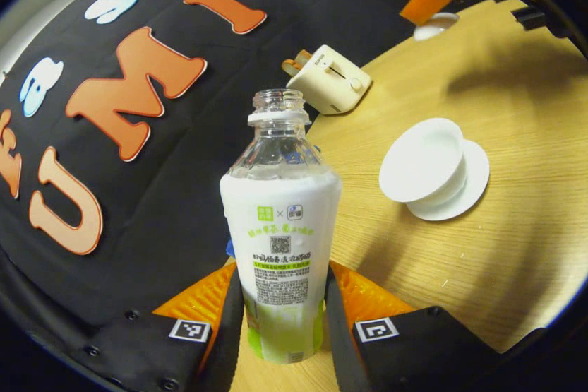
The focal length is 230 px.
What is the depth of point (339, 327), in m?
0.067
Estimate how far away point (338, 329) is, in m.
0.066
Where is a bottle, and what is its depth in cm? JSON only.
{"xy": [279, 186], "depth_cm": 8.5}
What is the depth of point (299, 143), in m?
0.101
